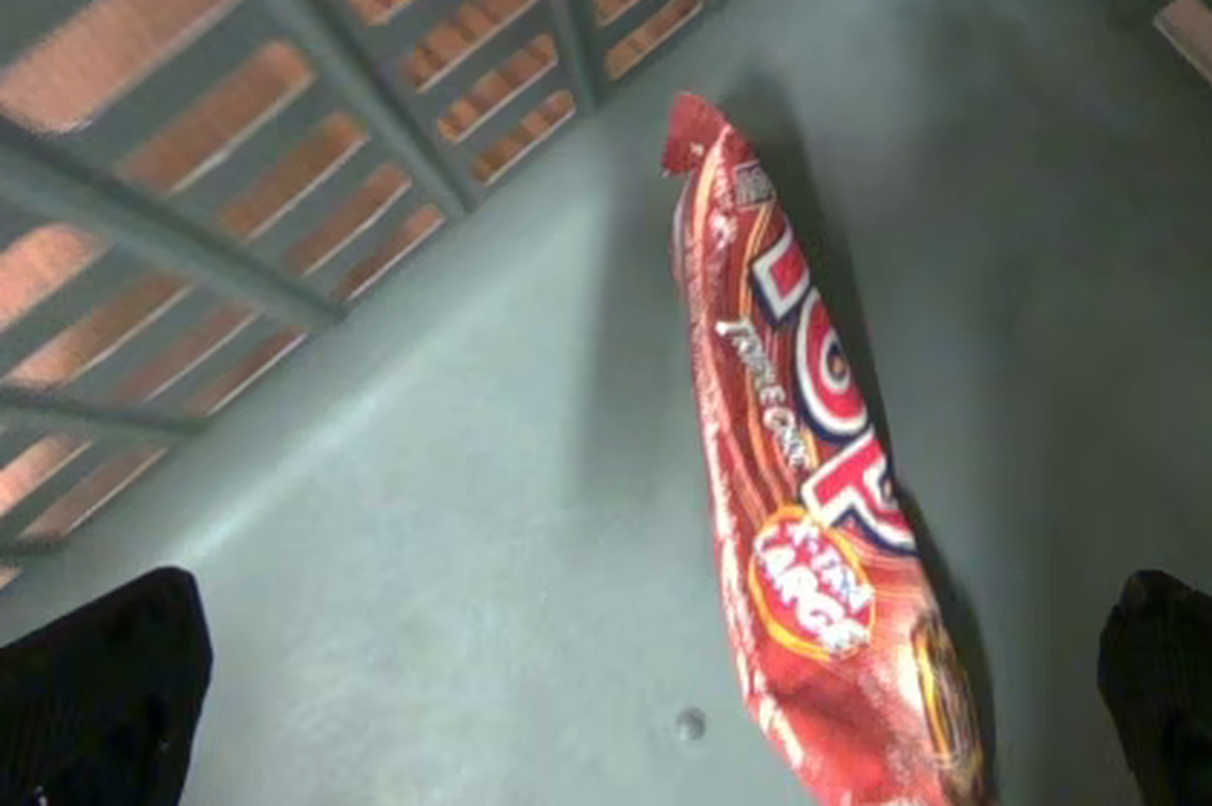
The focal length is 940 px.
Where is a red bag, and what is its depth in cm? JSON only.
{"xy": [847, 663], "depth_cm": 18.1}
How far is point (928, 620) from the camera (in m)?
0.186
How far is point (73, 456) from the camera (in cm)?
16.2
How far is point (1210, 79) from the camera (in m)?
0.210
